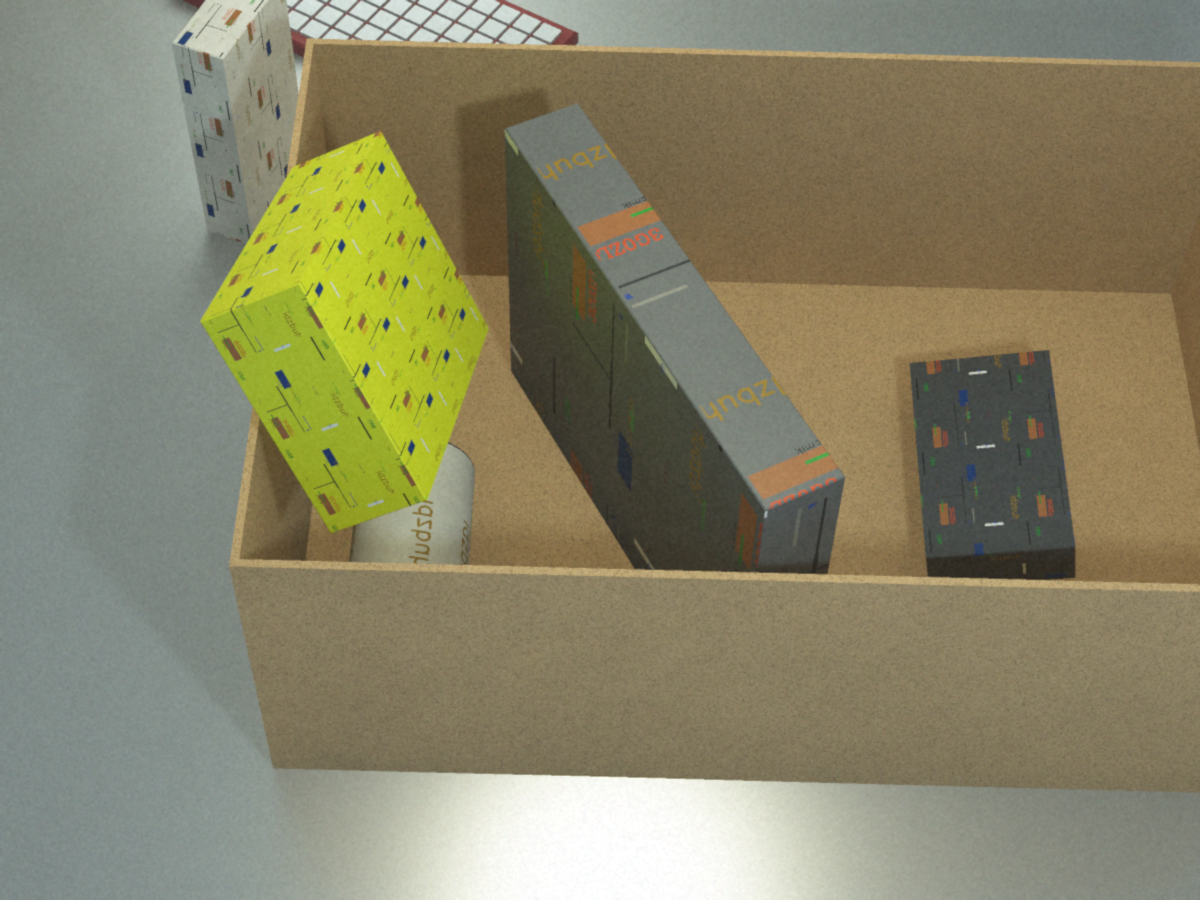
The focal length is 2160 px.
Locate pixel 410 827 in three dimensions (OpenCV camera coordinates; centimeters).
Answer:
(-11.2, 22.4, 128.2)

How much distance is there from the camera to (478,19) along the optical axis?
5.500ft

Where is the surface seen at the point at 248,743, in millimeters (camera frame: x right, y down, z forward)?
(-214, 178, 1314)

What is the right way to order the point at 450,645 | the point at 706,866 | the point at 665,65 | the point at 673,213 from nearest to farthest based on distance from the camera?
the point at 450,645, the point at 706,866, the point at 665,65, the point at 673,213

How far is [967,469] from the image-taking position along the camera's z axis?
1.391 m

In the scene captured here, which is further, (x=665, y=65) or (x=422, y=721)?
(x=665, y=65)

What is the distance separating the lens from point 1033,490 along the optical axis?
137.2cm

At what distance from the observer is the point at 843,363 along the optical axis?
1495 mm

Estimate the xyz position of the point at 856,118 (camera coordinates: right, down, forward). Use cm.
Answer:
(16.7, -21.6, 140.6)

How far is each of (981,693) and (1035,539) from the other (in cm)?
16.7

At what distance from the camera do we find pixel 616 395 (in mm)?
1292

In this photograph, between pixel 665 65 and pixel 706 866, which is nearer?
pixel 706 866

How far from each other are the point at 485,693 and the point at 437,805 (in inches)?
4.05

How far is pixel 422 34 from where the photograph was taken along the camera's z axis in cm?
166.5

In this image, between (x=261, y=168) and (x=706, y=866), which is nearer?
(x=706, y=866)

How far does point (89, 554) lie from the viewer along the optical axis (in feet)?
4.574

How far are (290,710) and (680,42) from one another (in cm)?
68.8

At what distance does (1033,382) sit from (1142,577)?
14.5cm

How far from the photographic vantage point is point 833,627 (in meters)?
1.164

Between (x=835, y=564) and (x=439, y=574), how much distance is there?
1.166ft

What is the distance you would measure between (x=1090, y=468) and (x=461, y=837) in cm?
49.2

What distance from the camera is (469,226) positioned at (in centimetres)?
149.7

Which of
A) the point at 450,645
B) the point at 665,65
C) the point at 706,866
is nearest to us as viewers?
the point at 450,645
